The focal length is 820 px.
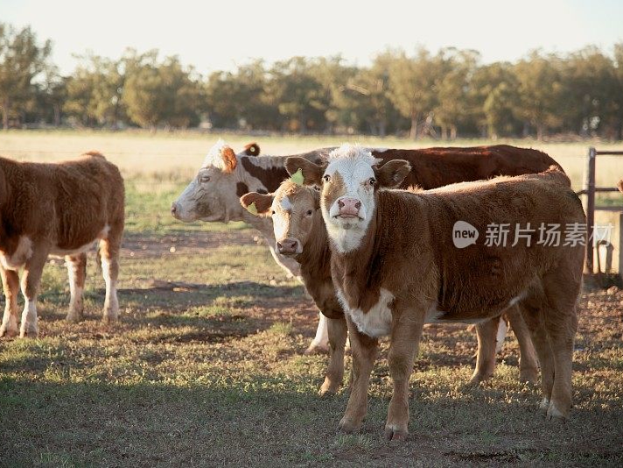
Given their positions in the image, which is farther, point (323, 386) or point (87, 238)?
point (87, 238)

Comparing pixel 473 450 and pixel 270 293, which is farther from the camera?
pixel 270 293

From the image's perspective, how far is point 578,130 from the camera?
7244 centimetres

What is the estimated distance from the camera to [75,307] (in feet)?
31.1

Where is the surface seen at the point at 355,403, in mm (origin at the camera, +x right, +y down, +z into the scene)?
(303, 1163, 5631)

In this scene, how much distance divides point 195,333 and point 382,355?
2117mm

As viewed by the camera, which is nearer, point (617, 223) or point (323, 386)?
point (323, 386)

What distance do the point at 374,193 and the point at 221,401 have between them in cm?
199

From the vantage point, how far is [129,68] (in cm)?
7714

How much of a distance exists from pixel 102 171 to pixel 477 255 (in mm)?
5841

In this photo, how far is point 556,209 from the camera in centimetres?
621

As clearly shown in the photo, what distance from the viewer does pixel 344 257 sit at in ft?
18.1

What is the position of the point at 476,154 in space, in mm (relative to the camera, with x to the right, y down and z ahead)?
(1720, -826, 8580)

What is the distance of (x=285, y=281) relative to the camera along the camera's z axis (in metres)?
12.2

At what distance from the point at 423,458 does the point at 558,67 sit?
7479cm

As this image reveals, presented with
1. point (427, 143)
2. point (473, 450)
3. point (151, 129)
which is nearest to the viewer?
point (473, 450)

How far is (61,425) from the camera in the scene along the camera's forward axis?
18.5 feet

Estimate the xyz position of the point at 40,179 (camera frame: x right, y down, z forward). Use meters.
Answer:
(-3.00, -0.61, 9.02)

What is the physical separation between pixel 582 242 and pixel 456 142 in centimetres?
5671

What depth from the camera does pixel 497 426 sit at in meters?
5.70

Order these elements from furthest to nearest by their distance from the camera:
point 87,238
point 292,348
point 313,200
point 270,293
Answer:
point 270,293, point 87,238, point 292,348, point 313,200

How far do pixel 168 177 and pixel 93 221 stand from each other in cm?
1701

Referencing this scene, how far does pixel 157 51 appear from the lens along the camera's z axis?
79178 millimetres
